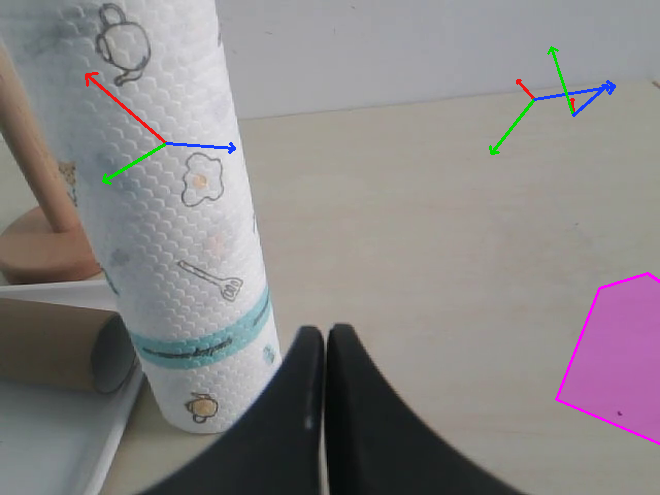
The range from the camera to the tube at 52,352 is thirty-one centimetres.
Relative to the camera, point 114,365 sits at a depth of thirty-three centimetres.
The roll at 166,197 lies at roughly twenty-one centimetres from the camera.
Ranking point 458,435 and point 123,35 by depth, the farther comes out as point 458,435.
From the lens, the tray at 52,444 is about thirty-one centimetres away.
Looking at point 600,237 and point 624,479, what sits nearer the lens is point 624,479.
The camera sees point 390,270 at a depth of thirty-nine centimetres.
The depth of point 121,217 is twenty-two centimetres.
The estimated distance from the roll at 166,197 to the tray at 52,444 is twenty centimetres.
